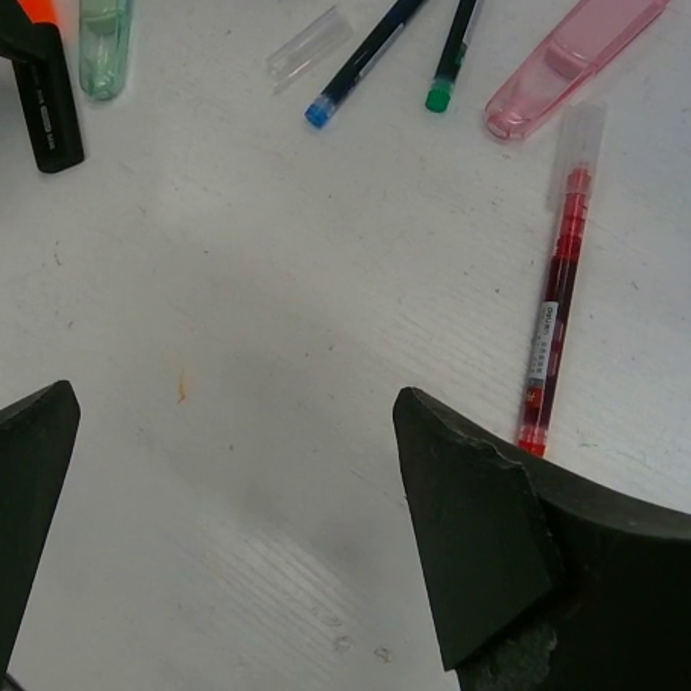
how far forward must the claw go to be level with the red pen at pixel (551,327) 6.0 cm
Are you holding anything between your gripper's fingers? No, there is nothing held between my gripper's fingers.
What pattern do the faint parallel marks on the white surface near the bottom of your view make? Stripes
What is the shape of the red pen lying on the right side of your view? Long, thin cylinder
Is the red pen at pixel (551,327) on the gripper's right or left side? right
